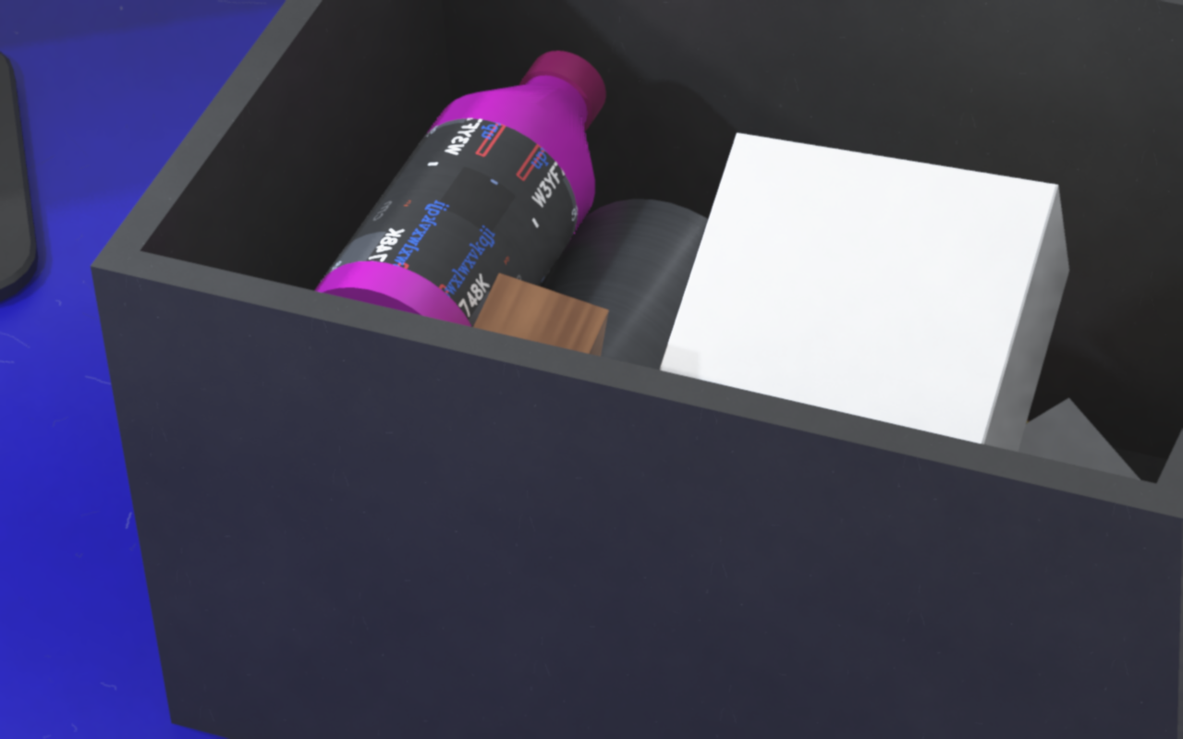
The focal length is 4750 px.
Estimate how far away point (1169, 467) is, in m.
1.48
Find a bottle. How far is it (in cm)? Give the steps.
Pixel: (480, 198)
Endpoints: (414, 150), (560, 254)
Apparent size = √((560 − 414)² + (254 − 150)²) = 179 px
Real size ≈ 6.4 cm
Depth = focal length × real size ÷ apparent size = 4750 × 6.4 ÷ 179 = 169.8 cm
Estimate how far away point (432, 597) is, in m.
1.63
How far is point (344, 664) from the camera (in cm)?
167.4
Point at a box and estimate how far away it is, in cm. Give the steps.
Pixel: (876, 288)
Endpoints: (701, 241), (1054, 322)
Apparent size = √((1054 − 701)² + (322 − 241)²) = 362 px
Real size ≈ 12.7 cm
Depth = focal length × real size ÷ apparent size = 4750 × 12.7 ÷ 362 = 166.6 cm
